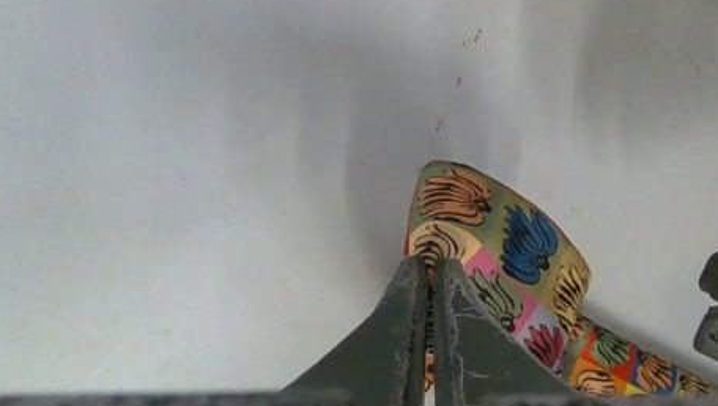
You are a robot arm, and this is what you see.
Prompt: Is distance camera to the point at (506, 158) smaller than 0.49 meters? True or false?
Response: True.

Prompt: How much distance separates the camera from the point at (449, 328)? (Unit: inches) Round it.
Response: 4 inches.

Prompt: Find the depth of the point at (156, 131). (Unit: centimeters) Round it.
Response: 18 centimeters.

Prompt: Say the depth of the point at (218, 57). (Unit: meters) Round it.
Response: 0.18 meters.

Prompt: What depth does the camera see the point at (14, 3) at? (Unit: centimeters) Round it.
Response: 17 centimeters.

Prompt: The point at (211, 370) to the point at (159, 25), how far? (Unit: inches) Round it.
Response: 3 inches.

